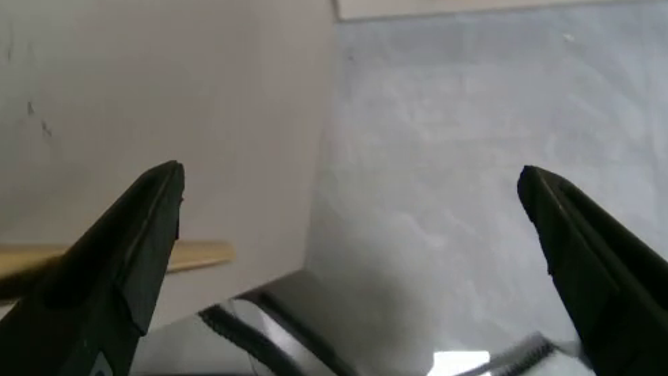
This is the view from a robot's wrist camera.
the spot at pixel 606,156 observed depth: 75.5 cm
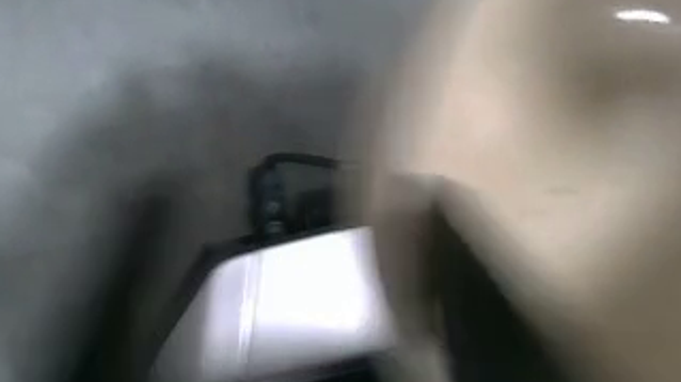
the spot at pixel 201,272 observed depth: 45.8 cm
